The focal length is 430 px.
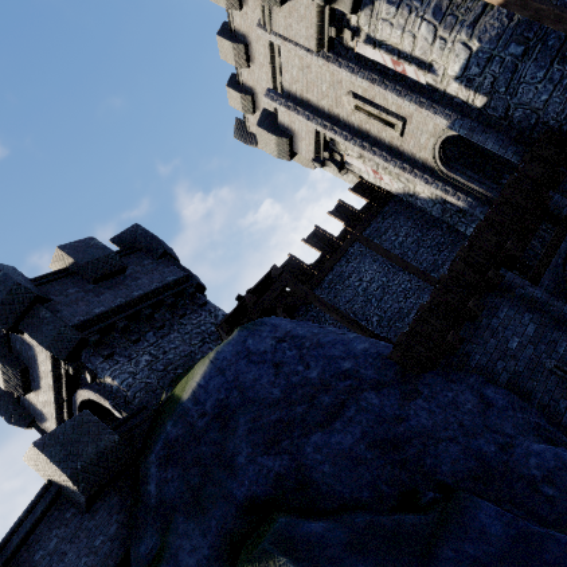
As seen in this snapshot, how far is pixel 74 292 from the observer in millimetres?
14670

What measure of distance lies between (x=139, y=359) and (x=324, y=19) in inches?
506

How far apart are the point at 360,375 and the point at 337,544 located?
12.3 feet

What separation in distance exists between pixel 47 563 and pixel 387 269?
1499cm

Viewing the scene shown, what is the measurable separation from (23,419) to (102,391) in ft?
17.0

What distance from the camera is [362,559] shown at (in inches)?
224

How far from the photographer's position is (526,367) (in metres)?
9.00

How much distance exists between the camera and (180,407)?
10369mm

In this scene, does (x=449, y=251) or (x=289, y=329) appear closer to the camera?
(x=289, y=329)

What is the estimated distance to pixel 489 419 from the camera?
766 centimetres

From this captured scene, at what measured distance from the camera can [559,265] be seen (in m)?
10.2

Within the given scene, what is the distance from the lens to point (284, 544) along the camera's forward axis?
6.16 m

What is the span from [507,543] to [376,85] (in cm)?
1452

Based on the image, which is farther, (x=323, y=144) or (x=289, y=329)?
(x=323, y=144)

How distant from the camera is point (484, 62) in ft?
42.8

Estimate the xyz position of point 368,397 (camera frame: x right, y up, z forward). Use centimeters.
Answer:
(177, -235, 854)

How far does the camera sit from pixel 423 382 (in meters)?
8.76

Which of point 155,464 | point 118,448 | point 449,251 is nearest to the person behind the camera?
point 155,464

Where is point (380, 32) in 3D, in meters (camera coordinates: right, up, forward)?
(3.29, 8.20, 14.67)

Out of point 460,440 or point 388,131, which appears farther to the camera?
point 388,131

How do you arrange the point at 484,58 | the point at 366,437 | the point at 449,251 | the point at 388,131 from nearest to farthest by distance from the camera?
the point at 366,437 < the point at 484,58 < the point at 388,131 < the point at 449,251

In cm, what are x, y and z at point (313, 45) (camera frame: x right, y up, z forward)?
(119, 852, 1626)

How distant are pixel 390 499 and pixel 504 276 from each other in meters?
5.80
